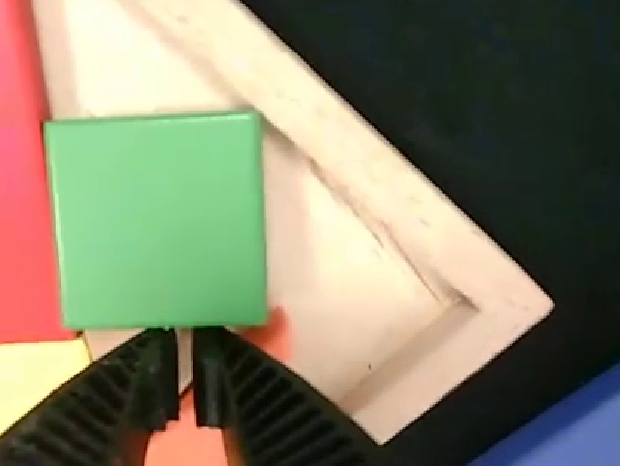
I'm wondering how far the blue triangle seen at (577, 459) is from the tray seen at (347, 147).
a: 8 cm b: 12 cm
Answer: a
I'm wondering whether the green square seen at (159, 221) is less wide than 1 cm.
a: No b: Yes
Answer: a
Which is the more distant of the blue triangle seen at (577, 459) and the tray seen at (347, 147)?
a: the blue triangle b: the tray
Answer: a
